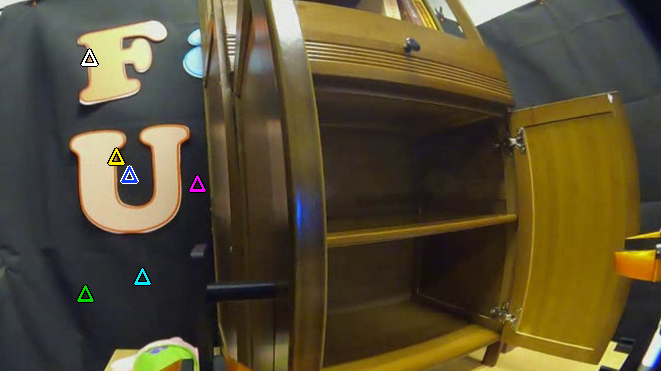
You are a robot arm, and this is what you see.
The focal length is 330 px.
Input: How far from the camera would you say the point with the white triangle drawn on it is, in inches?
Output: 28.1 inches
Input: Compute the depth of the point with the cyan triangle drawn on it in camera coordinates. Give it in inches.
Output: 30.3 inches
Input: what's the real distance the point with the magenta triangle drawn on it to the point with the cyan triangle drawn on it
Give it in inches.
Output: 13.8 inches
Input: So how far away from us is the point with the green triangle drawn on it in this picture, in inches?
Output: 27.5 inches
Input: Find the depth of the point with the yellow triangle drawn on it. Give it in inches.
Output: 28.9 inches
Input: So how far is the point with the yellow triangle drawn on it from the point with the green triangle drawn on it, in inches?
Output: 19.2 inches
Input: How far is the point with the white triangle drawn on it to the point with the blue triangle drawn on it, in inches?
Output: 17.9 inches
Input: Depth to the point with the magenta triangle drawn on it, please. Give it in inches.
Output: 32.6 inches
